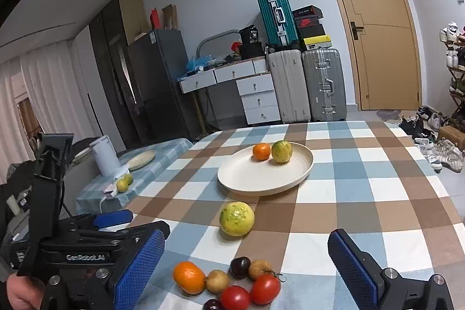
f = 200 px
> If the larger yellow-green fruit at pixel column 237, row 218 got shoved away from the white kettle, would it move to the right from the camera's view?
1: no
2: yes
2
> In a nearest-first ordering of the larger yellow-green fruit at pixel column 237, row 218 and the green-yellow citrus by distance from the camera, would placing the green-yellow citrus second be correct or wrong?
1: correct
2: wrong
1
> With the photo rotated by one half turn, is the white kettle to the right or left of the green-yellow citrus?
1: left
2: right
2
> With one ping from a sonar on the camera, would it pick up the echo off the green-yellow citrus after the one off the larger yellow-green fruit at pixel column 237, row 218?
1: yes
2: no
1
